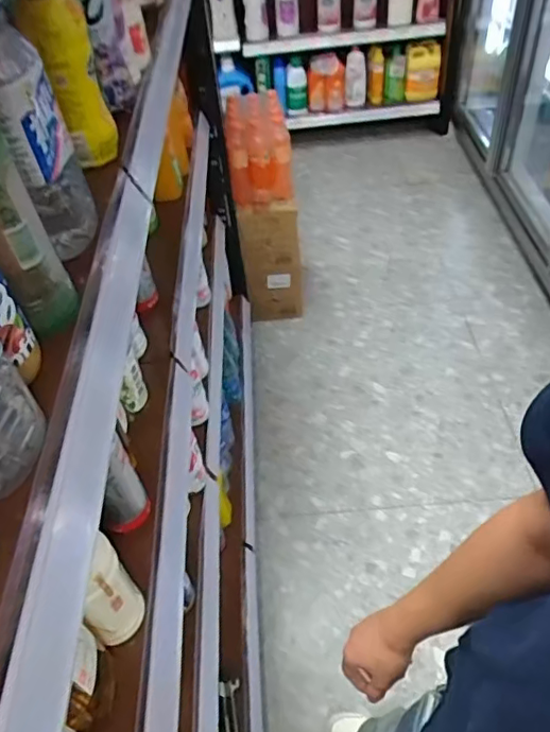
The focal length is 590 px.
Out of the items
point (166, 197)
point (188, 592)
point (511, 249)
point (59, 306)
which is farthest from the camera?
point (511, 249)

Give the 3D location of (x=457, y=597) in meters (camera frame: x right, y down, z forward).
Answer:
(0.148, 0.188, 0.474)

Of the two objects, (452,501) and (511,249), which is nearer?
(452,501)

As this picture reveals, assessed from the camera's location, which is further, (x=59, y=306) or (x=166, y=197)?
(x=166, y=197)

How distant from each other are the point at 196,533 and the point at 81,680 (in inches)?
22.37

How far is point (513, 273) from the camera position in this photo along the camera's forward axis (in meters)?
2.452

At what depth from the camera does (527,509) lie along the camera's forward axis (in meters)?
0.400

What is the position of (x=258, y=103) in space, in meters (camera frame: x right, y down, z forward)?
(-0.049, -0.773, 1.763)

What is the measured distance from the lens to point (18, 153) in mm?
482

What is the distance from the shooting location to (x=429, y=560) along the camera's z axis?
1.573 meters

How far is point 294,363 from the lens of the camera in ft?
7.111

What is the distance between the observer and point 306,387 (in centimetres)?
207.1

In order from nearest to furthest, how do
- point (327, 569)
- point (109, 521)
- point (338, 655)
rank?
point (109, 521) → point (338, 655) → point (327, 569)

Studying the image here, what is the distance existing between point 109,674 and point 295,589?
3.342 feet

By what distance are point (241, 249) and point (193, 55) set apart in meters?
0.749

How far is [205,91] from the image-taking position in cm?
158.4

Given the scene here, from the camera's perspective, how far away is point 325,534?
5.436ft

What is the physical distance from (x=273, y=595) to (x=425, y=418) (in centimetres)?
76.3

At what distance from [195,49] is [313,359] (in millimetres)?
1076

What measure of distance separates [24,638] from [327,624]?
4.162 ft

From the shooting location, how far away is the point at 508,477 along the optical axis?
1721 millimetres

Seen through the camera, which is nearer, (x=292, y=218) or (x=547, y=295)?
(x=292, y=218)

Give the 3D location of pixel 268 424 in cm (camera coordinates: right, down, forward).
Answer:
(-2.2, 19.1, 190.1)
